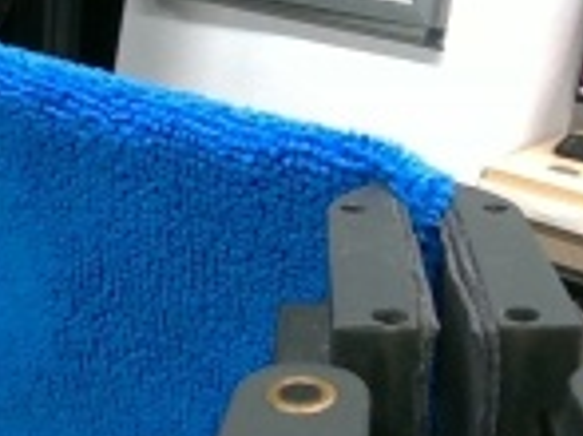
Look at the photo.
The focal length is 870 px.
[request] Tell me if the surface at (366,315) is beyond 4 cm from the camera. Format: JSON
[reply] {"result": true}
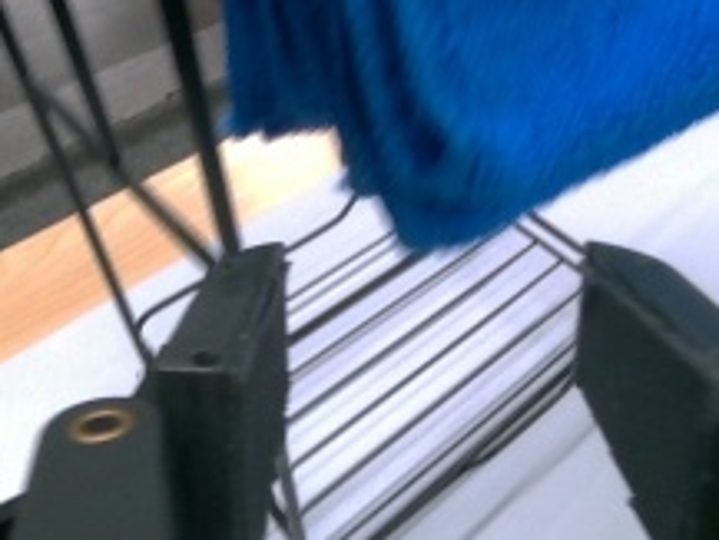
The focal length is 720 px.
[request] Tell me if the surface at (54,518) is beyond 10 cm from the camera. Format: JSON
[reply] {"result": false}
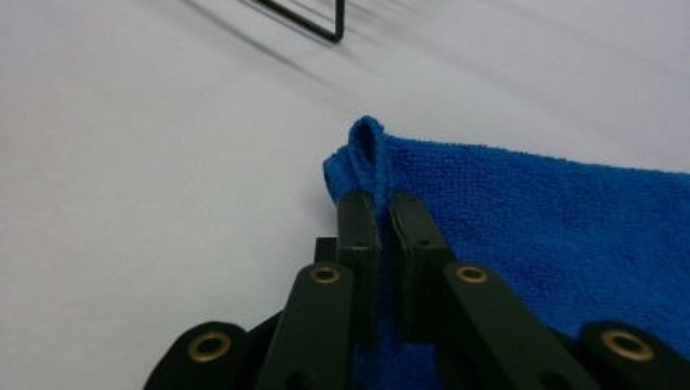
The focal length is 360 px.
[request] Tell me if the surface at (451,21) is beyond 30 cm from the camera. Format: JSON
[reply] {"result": false}
